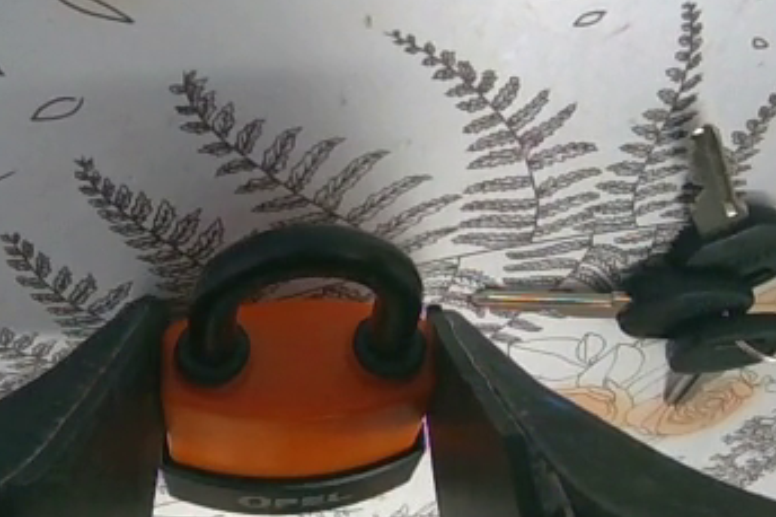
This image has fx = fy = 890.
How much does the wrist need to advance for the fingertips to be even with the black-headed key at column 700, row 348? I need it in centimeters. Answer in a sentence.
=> That'd be 1.0 centimetres.
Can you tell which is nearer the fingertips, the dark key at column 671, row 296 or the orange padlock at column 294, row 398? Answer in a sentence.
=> It's the orange padlock.
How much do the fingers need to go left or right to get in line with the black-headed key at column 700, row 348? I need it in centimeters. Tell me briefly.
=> About 7.9 centimetres to the right.
